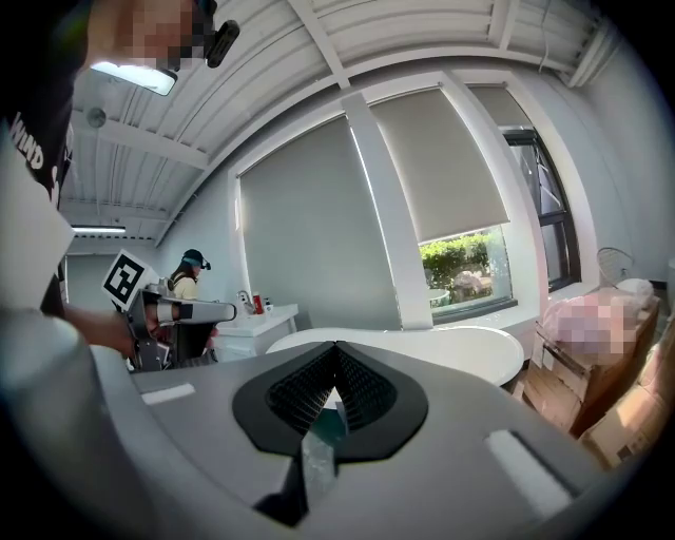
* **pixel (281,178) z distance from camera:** 1.51 metres
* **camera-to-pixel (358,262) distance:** 1.25 metres
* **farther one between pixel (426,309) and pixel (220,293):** Pixel (220,293)
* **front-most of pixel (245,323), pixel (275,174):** Pixel (245,323)
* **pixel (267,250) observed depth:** 1.58 metres
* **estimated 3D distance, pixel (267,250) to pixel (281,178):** 0.78 metres
